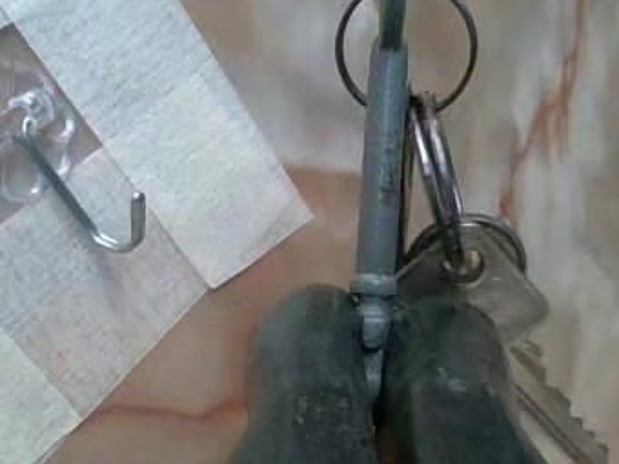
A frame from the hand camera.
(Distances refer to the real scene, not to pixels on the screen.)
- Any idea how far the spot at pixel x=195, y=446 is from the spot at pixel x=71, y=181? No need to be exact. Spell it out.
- fifty-three millimetres
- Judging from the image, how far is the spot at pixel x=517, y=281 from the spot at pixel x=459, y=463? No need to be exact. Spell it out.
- seventy-six millimetres
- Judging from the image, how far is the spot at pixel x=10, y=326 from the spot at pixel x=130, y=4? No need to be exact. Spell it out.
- fifty-nine millimetres
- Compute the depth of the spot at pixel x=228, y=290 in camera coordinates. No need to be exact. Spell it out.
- one hundred forty-one millimetres
